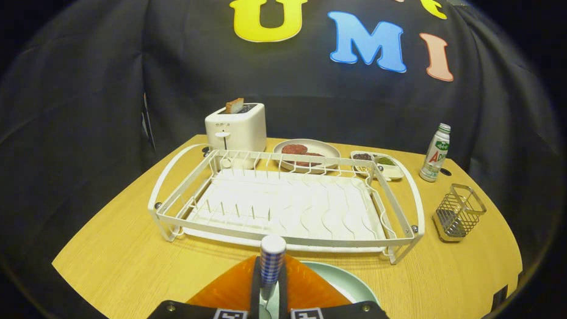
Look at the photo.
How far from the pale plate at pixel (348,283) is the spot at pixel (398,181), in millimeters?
About 391 millimeters.
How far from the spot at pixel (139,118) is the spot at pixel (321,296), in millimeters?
About 975 millimeters.
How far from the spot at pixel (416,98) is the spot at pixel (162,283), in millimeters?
About 1076 millimeters.
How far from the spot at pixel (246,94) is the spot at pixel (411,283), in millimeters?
About 822 millimeters.
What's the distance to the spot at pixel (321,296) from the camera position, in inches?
About 3.0 inches.
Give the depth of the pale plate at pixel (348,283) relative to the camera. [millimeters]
About 198 millimeters.
